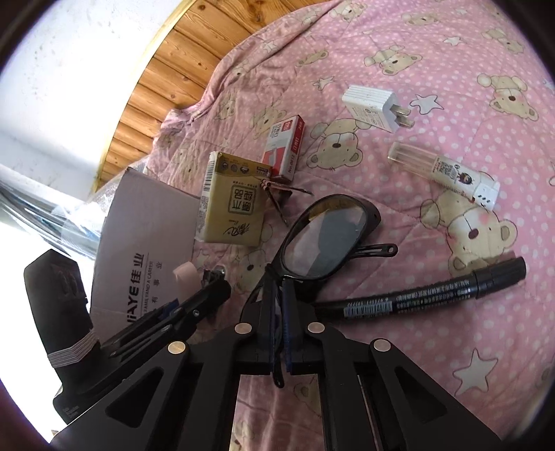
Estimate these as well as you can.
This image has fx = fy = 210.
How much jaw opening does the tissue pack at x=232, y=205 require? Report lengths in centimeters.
5.5
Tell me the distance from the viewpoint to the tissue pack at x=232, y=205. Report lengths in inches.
6.6
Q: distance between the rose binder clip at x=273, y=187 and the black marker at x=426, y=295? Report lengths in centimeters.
13.9
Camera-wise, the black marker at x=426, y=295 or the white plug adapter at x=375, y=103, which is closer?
black marker
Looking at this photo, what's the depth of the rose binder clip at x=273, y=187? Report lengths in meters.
0.177
